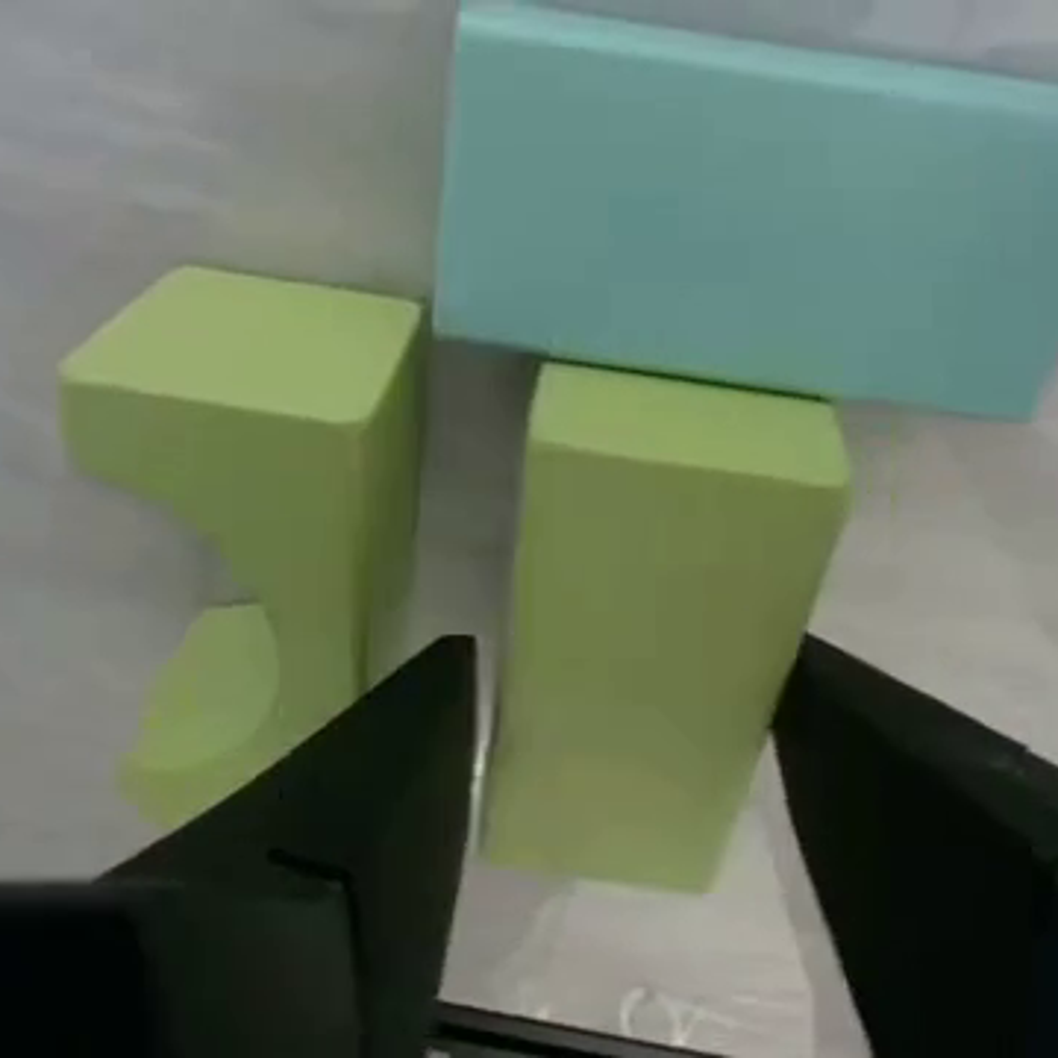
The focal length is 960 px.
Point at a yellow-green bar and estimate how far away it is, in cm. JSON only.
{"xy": [668, 589], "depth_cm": 9.1}
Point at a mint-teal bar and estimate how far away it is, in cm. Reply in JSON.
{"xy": [780, 216], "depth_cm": 8.4}
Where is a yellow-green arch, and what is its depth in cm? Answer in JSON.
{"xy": [236, 504], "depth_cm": 8.8}
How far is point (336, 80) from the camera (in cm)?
9.8
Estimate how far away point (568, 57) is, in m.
0.077
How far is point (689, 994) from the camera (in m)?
0.194
